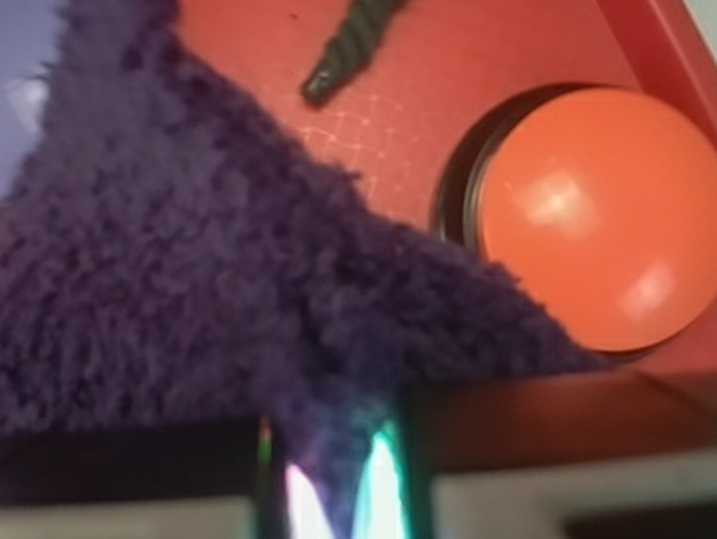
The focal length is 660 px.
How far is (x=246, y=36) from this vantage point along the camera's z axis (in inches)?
8.13

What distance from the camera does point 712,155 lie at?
0.574ft

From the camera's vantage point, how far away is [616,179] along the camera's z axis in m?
0.17

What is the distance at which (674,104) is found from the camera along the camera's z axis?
0.20 metres

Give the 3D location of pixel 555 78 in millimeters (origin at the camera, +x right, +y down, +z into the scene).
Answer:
(64, -61, 208)

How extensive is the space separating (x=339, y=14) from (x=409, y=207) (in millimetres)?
67

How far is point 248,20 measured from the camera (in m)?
0.21

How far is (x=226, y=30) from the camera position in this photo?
0.21 meters

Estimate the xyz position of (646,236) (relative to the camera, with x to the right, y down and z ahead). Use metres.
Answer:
(0.076, -0.008, 0.171)

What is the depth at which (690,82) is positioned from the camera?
0.640 feet

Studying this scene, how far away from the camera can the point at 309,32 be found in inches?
8.16

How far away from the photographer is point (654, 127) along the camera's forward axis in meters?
0.17

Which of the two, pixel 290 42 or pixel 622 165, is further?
pixel 290 42

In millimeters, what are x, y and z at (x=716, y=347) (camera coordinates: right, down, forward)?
(115, 25, 208)

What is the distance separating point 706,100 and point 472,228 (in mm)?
87

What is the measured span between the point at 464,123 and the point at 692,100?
0.229ft

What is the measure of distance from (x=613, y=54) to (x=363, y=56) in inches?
3.23
